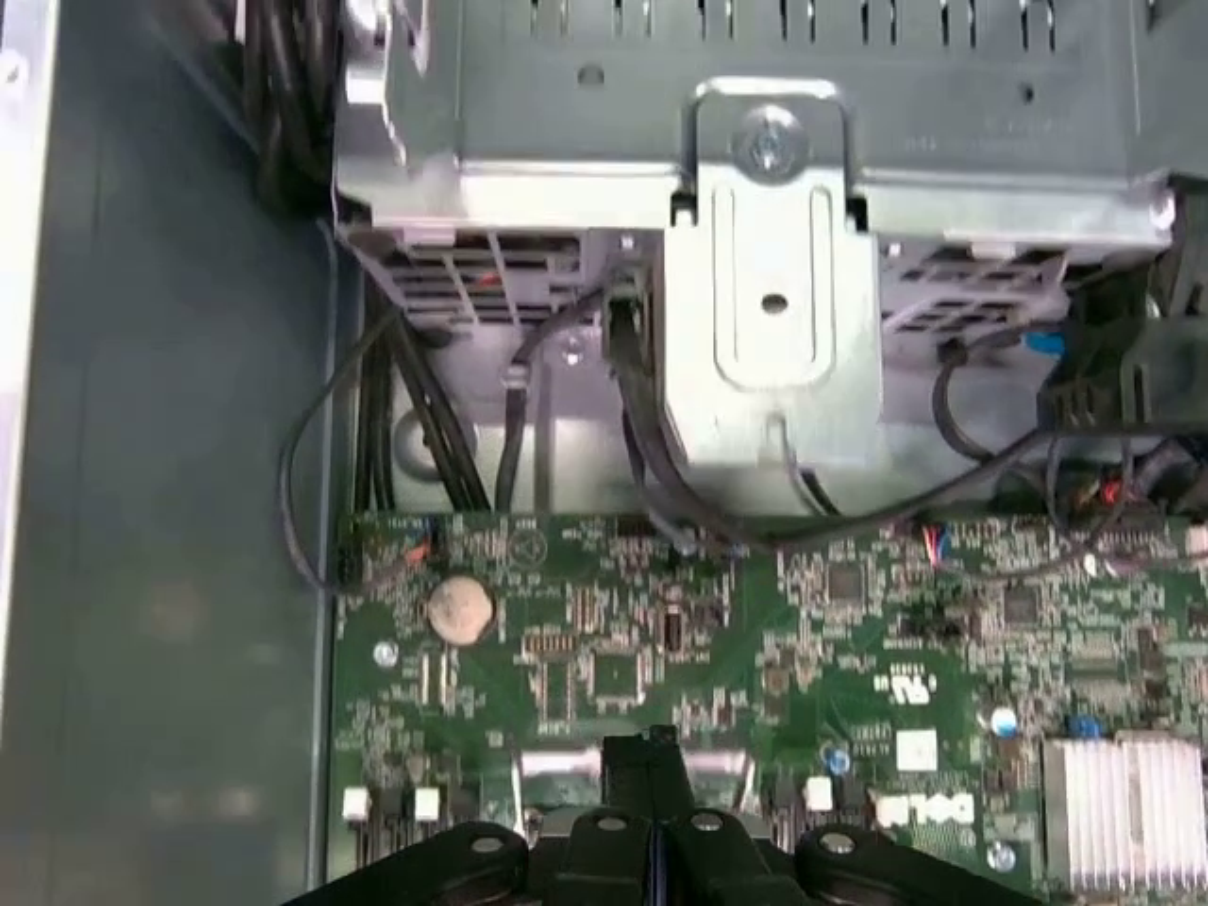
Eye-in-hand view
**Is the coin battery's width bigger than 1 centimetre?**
yep

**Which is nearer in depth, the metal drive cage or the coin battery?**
metal drive cage

